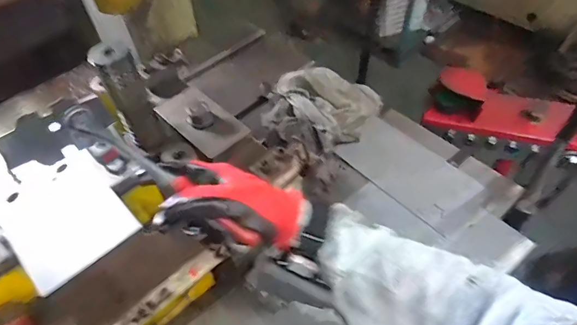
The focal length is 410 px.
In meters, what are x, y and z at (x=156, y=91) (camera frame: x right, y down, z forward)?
(-0.239, -0.127, 0.740)

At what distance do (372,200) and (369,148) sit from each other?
4.77 inches

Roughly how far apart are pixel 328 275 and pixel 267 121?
510mm

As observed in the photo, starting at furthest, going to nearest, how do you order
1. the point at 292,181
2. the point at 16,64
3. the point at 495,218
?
1. the point at 16,64
2. the point at 495,218
3. the point at 292,181

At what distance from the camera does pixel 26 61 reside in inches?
76.01

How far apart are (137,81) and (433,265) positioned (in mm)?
395

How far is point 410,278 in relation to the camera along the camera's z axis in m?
0.36

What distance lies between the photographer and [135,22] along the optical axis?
95.5 cm

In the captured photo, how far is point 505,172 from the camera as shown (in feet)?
4.29

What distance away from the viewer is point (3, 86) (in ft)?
6.40

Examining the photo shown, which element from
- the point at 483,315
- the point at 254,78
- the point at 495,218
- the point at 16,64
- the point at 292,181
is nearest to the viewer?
the point at 483,315

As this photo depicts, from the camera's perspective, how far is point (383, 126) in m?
0.83

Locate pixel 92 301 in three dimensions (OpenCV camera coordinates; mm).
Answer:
(-239, 170, 484)

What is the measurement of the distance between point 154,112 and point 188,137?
8.1cm

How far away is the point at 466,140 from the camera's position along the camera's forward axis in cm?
125.9

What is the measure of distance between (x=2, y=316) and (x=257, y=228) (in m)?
0.32

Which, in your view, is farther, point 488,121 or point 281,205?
point 488,121

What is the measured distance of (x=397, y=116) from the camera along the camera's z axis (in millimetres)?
865

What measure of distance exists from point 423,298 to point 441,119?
948mm

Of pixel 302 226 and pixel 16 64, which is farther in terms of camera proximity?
pixel 16 64

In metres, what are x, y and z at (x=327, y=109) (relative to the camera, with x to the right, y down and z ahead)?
(0.075, -0.103, 0.817)

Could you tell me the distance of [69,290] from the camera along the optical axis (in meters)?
0.48

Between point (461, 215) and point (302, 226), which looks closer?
point (302, 226)
